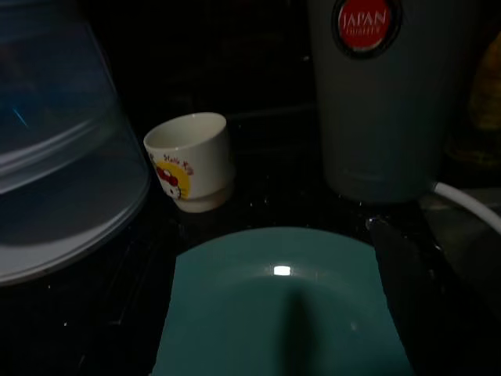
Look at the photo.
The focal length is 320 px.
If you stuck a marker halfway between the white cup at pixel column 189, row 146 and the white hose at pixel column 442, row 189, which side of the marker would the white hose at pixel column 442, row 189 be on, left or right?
right

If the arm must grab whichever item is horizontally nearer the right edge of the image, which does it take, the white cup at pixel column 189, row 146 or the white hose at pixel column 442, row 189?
the white hose

